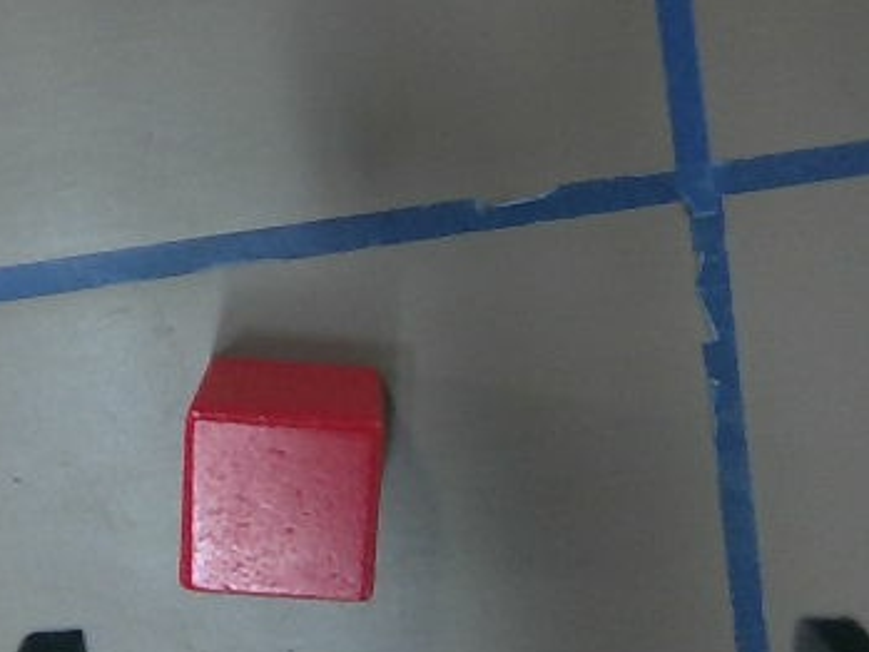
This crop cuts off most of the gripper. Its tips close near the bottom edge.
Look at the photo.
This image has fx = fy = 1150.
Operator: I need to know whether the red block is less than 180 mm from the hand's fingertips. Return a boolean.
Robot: true
